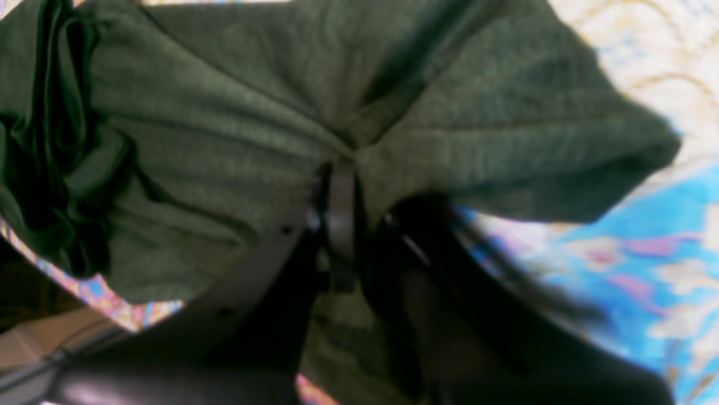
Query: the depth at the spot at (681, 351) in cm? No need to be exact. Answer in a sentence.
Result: Its depth is about 11 centimeters.
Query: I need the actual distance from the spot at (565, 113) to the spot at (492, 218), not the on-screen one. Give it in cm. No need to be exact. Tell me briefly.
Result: About 4 centimeters, straight-line.
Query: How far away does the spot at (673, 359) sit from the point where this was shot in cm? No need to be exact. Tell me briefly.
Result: Somewhere near 11 centimeters.
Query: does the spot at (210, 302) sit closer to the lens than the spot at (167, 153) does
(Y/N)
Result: Y
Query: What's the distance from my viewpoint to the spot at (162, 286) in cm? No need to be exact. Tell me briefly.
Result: Looks like 18 centimeters.
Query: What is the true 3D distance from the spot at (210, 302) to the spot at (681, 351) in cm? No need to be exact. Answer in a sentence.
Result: The distance is about 15 centimeters.
